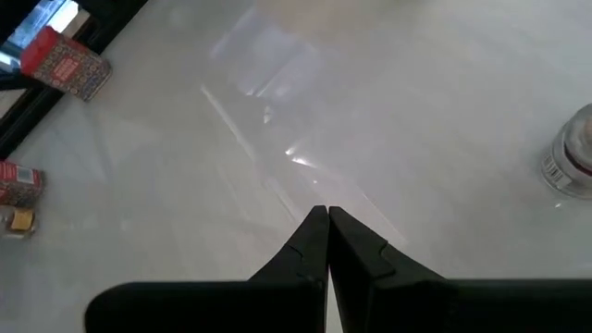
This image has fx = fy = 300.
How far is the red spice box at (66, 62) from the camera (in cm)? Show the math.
Physical span ~ 6.9 cm
Edge pixels: (53, 86), (78, 43)
Span in pixels = sqrt((78 - 53)**2 + (86 - 43)**2) = 50 px
Distance = focal length * physical span / span in pixels = 300 * 6.9 / 50 = 41.4 cm
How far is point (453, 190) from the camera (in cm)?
20.5
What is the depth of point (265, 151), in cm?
28.2
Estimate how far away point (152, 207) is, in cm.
32.5
